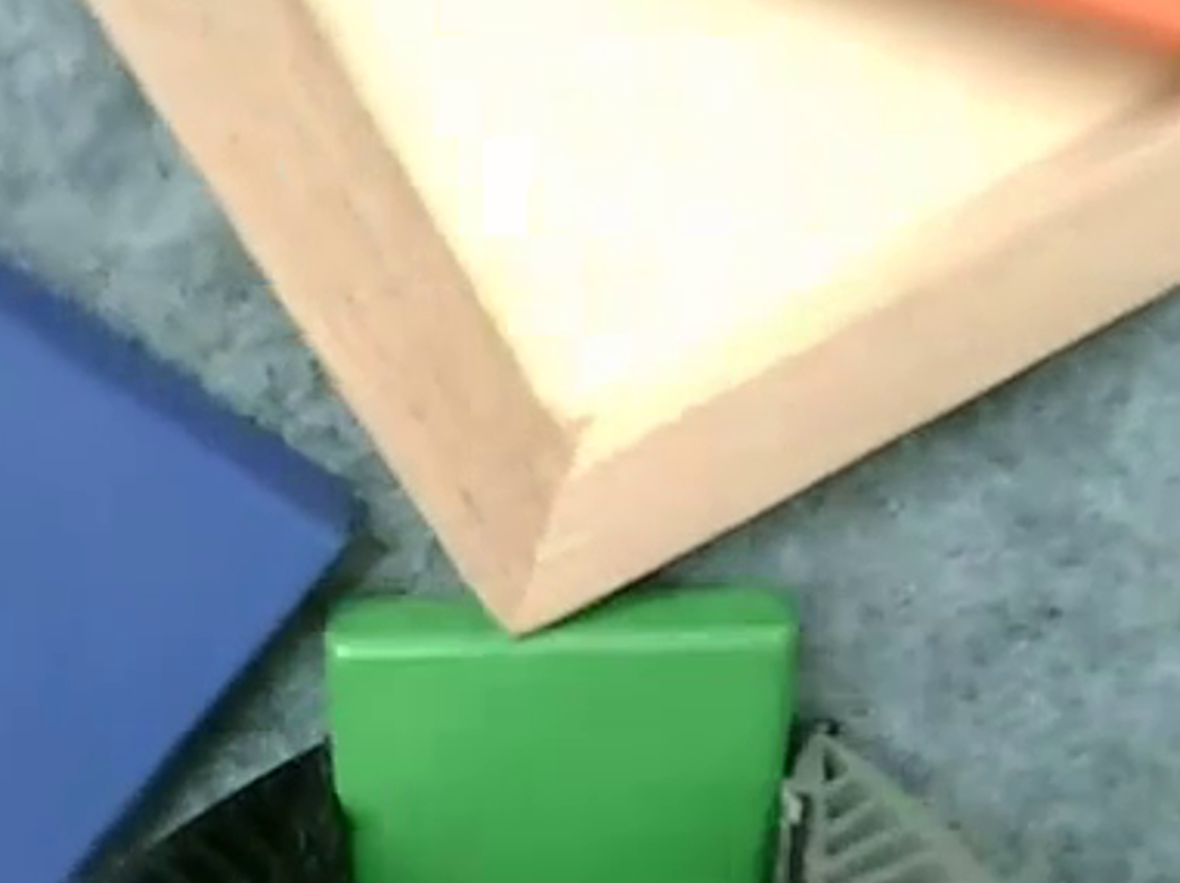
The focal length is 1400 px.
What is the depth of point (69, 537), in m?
0.10
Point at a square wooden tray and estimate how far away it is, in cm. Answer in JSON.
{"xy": [373, 305], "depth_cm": 9.1}
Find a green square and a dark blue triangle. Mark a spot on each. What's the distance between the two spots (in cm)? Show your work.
Green square: pixel (559, 785), depth ≈ 10.7 cm
Dark blue triangle: pixel (32, 553), depth ≈ 9.5 cm
Difference in the image plane ≈ 4.1 cm
Depth difference = 10.7 - 9.5 = 1.2 cm
Distance = sqrt(difference in the image plane^2 + depth difference^2) = sqrt(4.1^2 + 1.2^2) = 4.3 cm
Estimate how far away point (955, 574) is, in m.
0.11
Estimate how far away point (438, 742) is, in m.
0.10
